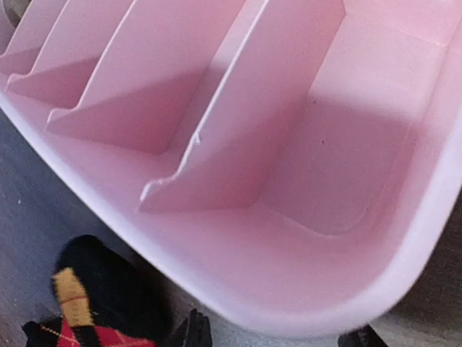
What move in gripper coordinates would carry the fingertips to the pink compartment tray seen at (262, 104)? left by 0.4 centimetres / up by 5.8 centimetres / forward by 5.2 centimetres
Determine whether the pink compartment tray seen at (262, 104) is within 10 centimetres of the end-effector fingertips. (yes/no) yes
